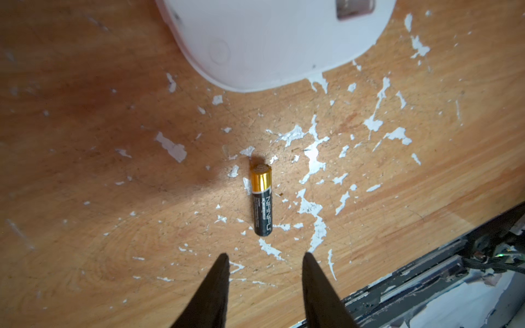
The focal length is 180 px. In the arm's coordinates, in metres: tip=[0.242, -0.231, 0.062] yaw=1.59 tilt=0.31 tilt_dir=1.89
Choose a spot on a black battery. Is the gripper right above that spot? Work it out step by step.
Black battery: at (262, 204)
Where the gripper would land: (247, 209)
Error right in the image: about 0.008 m
Error up in the image: about 0.011 m
Image right, in the arm's axes = (cos(yaw), sin(yaw)) = (cos(1.59), sin(1.59)) = (-0.019, 1.000)
Image up, in the arm's axes = (-sin(yaw), cos(yaw)) = (-1.000, -0.019)
Move = error right * image right + error up * image up = 0.008 * (-0.019, 1.000) + 0.011 * (-1.000, -0.019) = (-0.011, 0.008) m
Target = tip + move = (0.242, -0.231) + (-0.011, 0.008) = (0.231, -0.223) m
Length of the move = sqrt((-0.011)^2 + 0.008^2) = 0.014 m
Lined up (within 0.02 m)? 0.014 < 0.02, so yes
